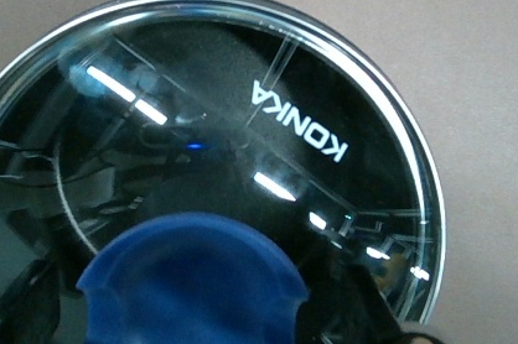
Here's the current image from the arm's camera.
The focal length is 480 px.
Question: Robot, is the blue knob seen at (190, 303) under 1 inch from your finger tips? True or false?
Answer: false

